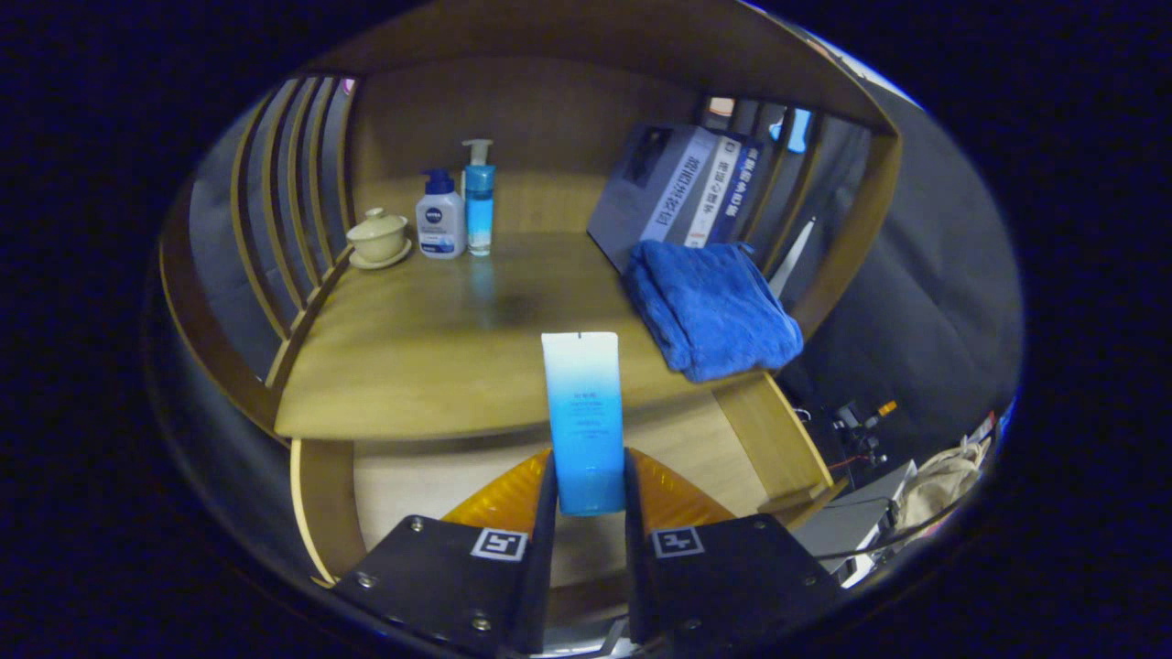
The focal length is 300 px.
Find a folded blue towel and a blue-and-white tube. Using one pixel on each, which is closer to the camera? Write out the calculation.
Folded blue towel: at (709, 311), depth ≈ 26.1 cm
Blue-and-white tube: at (584, 417), depth ≈ 12.8 cm
Depths: 12.8 < 26.1
Answer: blue-and-white tube
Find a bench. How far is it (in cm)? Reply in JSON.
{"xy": [430, 349], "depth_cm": 24.0}
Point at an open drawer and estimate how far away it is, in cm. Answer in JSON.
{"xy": [430, 477], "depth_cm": 25.9}
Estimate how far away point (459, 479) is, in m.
0.266
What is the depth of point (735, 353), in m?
0.255
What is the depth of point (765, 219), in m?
0.309
